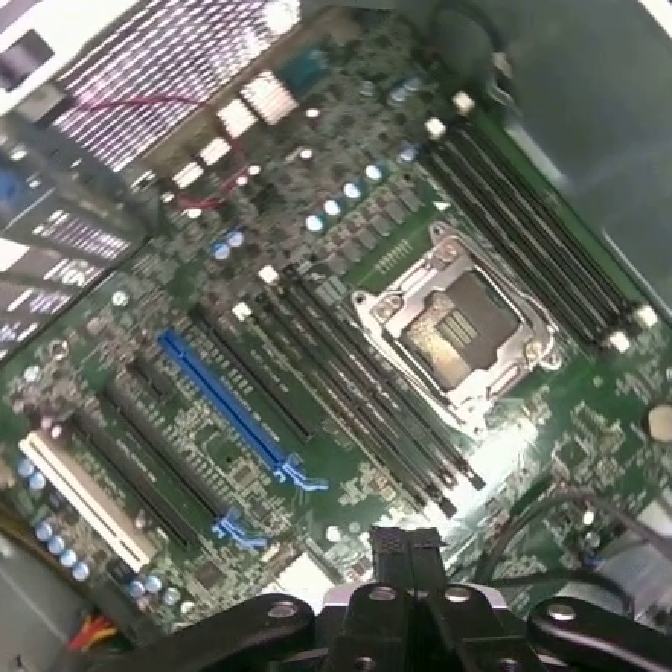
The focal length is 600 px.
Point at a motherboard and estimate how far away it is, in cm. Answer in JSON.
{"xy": [366, 326], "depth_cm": 31.6}
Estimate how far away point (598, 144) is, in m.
0.27
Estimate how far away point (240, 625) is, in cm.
8.8
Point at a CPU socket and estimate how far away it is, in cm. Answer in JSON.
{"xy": [450, 323], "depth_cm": 32.0}
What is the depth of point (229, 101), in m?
0.29
